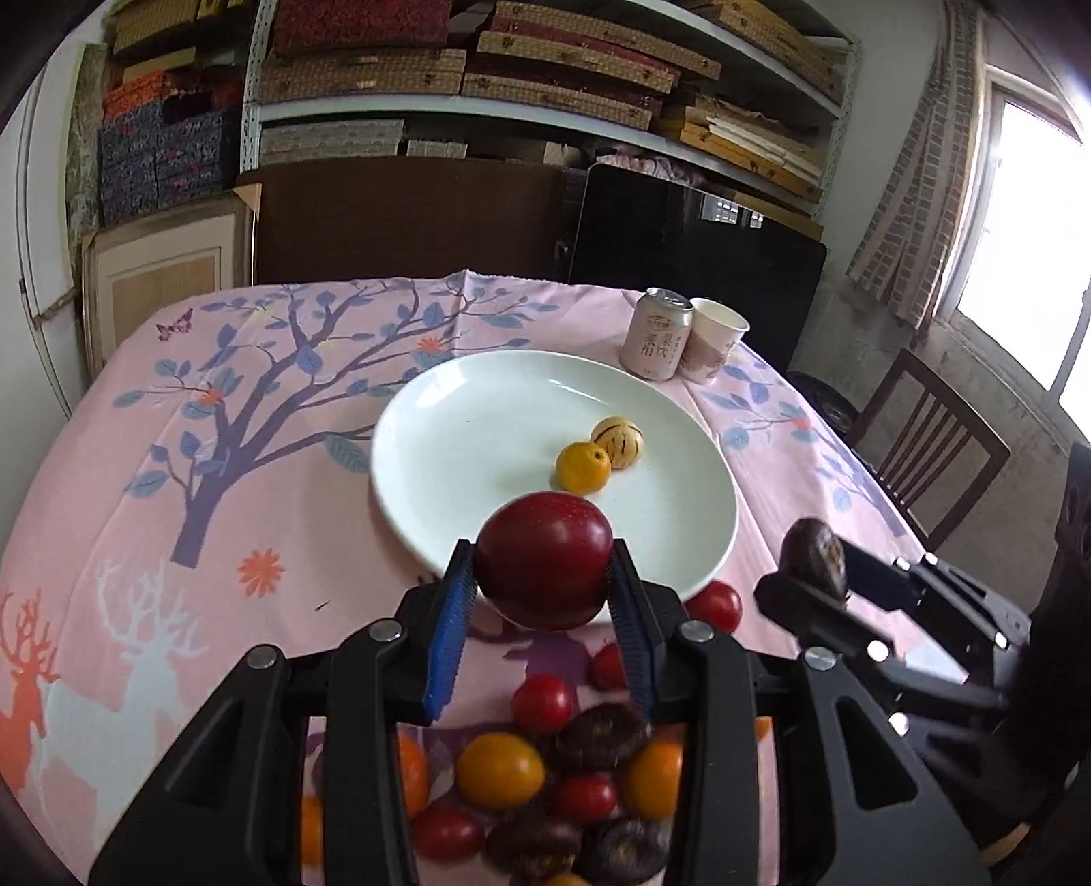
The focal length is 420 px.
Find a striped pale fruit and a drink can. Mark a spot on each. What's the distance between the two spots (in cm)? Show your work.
Striped pale fruit: at (622, 441), depth ~ 30.0 cm
Drink can: at (661, 324), depth ~ 40.1 cm
Difference across the image ~ 13.6 cm
Depth difference = 40.1 - 30.0 = 10.1 cm
Distance = sqrt(difference across the image**2 + depth difference**2) = sqrt(13.6**2 + 10.1**2) = 16.9 cm
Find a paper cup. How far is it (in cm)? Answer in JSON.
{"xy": [717, 330], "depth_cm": 40.8}
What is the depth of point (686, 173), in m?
1.114
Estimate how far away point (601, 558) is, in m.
0.109
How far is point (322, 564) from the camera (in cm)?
21.6
